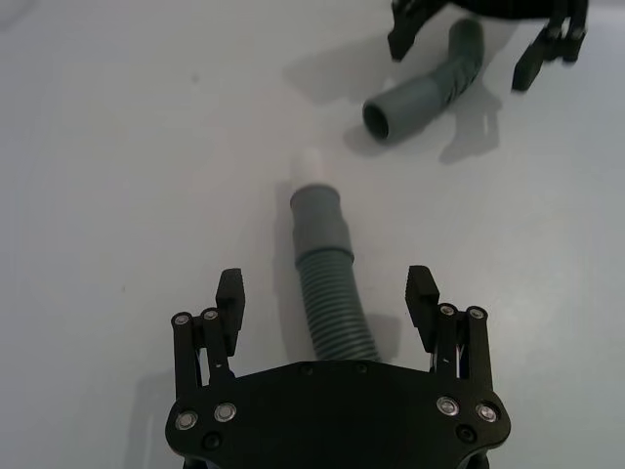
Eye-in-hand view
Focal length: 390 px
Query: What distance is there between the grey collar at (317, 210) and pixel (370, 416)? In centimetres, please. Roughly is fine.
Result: 12 centimetres
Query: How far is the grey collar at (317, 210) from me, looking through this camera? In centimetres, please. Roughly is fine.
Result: 19 centimetres
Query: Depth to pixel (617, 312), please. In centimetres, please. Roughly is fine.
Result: 20 centimetres
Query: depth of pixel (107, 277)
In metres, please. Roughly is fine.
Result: 0.20 metres
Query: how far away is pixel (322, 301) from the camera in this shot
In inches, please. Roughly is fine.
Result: 6 inches
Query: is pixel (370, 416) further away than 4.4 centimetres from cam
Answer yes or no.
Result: Yes
